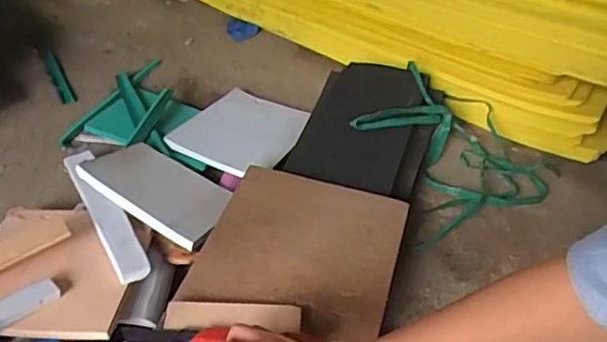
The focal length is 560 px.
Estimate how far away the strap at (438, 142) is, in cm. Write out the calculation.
Endpoints: (410, 62), (492, 206)
Physical span ≈ 27.0 cm
Span in pixels = √((492 − 410)² + (206 − 62)²) = 166 px
Distance from the camera = focal length × physical span ÷ span in pixels = 560 × 27.0 ÷ 166 = 91.1 cm
